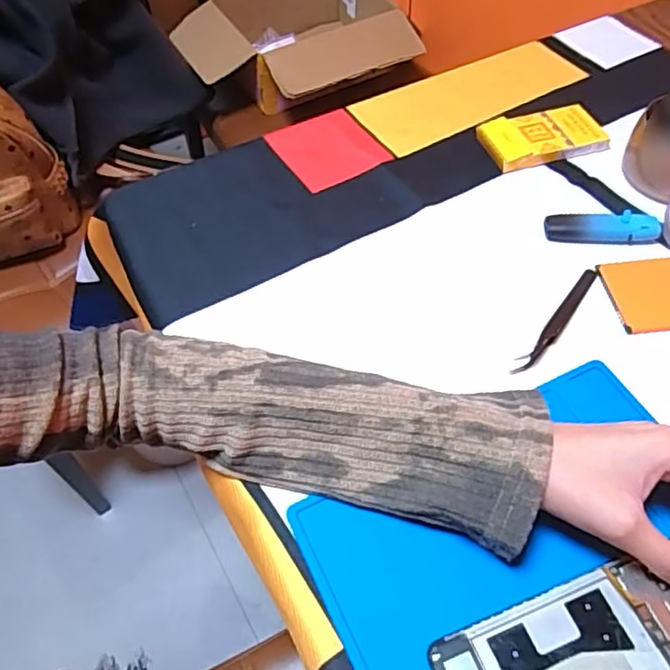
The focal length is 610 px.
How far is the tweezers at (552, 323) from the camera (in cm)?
42.1
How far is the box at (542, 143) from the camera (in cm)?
53.6
